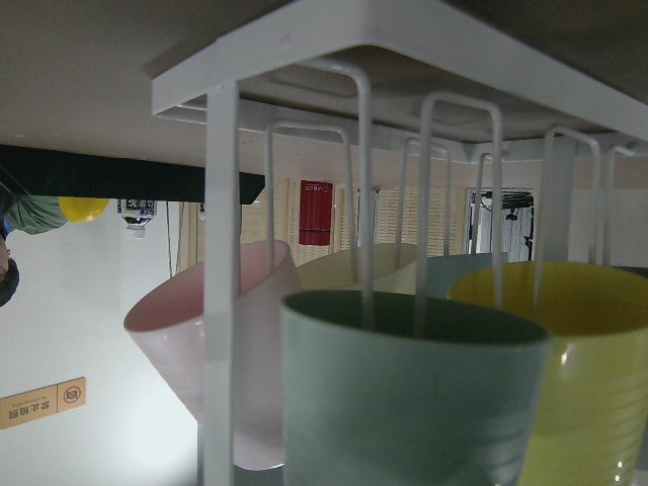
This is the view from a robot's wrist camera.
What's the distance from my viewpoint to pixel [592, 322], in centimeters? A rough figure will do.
It's about 19 centimeters away.
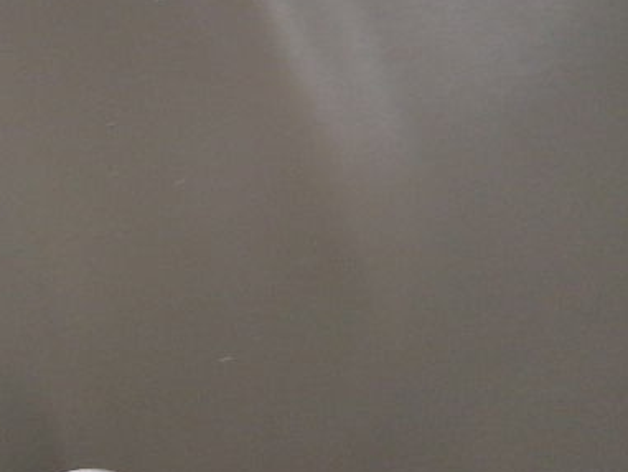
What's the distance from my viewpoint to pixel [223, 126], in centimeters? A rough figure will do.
It's about 40 centimeters away.
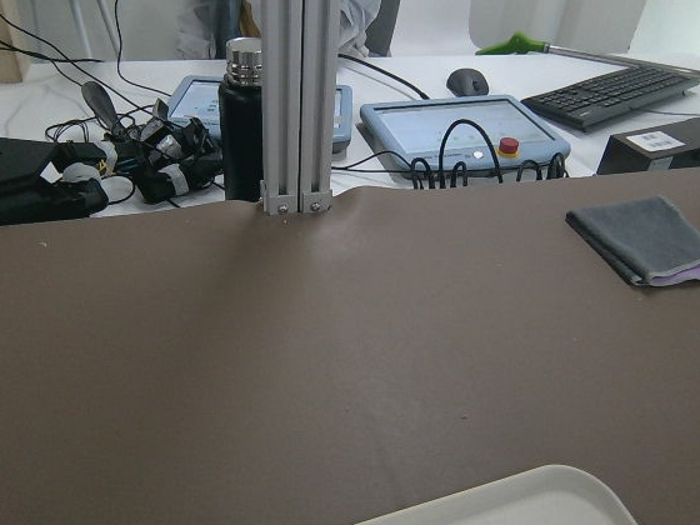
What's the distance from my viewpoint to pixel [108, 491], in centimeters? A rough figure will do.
It's about 35 centimeters away.
